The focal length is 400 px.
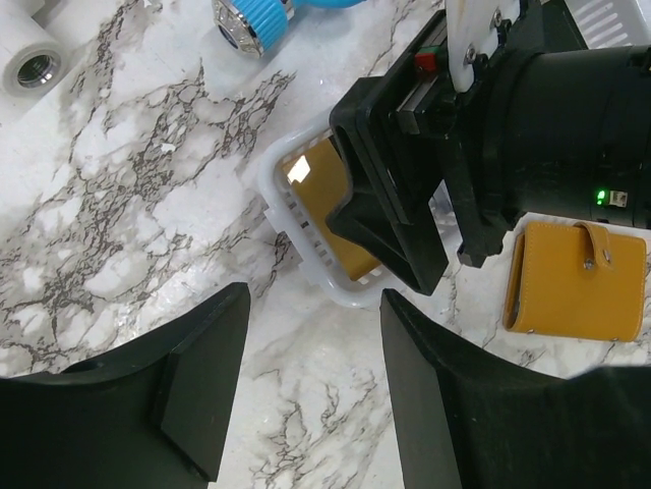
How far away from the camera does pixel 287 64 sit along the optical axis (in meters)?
0.254

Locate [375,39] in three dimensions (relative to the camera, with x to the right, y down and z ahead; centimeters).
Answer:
(3.2, -13.9, 26.2)

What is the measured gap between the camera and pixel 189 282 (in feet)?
0.829

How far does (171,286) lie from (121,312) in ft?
0.111

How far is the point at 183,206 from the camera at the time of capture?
0.816 ft

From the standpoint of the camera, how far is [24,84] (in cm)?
22.4

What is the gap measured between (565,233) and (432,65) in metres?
0.212

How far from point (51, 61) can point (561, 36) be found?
32.6 cm

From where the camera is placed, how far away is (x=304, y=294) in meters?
0.266

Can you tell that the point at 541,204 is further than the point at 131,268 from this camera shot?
No

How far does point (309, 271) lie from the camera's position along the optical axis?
0.225 meters

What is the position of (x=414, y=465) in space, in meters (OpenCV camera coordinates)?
(0.020, 0.050, 0.092)

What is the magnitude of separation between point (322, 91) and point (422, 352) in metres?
0.215

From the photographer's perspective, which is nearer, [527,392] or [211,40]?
[527,392]

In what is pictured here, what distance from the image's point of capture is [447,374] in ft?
0.235

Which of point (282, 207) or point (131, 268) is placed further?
point (131, 268)

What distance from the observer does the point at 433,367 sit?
0.077 meters
